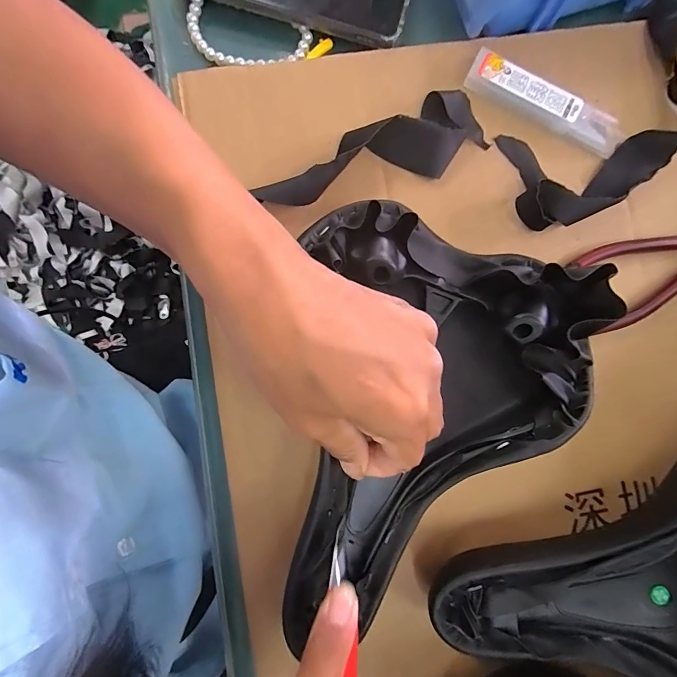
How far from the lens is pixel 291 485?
9.25 inches

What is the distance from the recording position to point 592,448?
265 mm

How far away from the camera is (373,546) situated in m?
0.21

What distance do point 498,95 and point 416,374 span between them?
0.23 m

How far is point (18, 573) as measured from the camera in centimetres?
15.2

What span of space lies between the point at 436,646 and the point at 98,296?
3.258 feet

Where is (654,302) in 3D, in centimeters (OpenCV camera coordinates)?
(21.2, -2.4, 25.8)

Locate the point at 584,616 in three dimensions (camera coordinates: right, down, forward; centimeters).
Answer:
(13.6, 15.4, 21.5)

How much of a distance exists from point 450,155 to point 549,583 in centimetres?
26.0

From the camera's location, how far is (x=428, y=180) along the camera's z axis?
0.26m

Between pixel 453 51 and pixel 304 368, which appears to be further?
pixel 453 51

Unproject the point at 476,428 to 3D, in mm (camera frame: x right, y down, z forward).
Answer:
(74, 48, 208)

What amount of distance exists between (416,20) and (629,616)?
422 millimetres

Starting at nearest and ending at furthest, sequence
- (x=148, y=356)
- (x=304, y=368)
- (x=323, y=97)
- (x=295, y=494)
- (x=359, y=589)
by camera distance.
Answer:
(x=304, y=368), (x=359, y=589), (x=295, y=494), (x=323, y=97), (x=148, y=356)

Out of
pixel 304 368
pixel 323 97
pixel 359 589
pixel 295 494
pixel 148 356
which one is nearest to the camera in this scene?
pixel 304 368

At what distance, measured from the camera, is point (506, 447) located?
0.647ft

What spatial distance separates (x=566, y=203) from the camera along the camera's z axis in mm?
253

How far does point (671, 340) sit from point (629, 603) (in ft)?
0.56

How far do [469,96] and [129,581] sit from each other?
0.40 metres

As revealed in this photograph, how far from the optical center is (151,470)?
0.903 ft

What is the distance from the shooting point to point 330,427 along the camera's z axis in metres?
0.16

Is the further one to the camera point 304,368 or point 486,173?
point 486,173

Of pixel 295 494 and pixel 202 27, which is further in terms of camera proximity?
pixel 202 27
